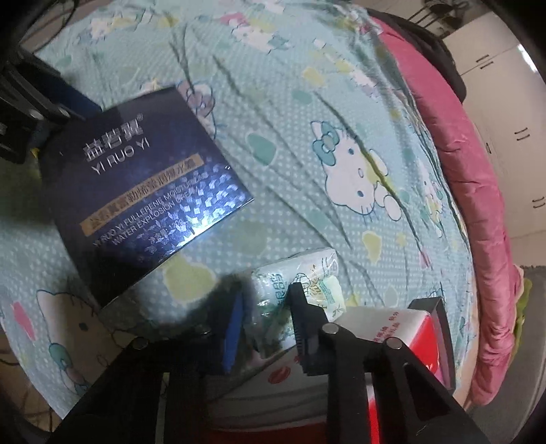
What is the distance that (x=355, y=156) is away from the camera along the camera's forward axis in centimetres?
19.0

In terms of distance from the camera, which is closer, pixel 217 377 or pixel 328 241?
pixel 217 377

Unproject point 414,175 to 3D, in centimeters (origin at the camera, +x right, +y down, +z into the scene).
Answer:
(20.4, -8.2, 23.5)

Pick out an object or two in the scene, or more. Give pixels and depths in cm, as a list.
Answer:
- red-and-white box [406,327]: 9.2 cm
- dark blue box [143,191]: 6.4 cm
- small tissue pack [271,291]: 11.8 cm

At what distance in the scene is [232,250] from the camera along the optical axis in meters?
0.140

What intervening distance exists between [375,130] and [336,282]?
0.643 feet

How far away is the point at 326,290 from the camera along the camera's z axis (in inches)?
5.43

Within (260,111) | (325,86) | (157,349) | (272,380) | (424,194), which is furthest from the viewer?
(424,194)

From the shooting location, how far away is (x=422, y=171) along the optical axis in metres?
0.254

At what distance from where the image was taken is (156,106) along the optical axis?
0.070 meters

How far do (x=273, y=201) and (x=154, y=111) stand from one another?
102mm

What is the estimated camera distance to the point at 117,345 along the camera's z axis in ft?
0.310

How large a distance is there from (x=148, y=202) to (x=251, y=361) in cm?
12.3

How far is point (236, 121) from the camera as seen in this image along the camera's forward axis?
0.483 ft

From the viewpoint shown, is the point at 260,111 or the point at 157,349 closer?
the point at 157,349

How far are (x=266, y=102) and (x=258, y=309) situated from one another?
0.162 meters

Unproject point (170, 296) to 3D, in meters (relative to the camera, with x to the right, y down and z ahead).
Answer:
(-0.061, 0.039, 0.118)

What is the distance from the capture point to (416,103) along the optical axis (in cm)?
26.0
